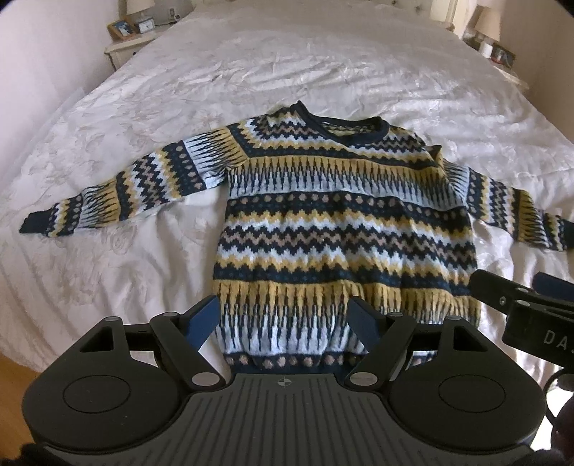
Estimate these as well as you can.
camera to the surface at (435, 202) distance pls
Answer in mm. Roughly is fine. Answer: 385 millimeters
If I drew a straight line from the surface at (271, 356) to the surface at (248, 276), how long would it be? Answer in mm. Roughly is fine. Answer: 97 millimeters
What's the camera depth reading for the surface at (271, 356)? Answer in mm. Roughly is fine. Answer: 274 millimeters
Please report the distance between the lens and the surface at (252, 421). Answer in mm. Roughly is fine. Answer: 47 millimeters
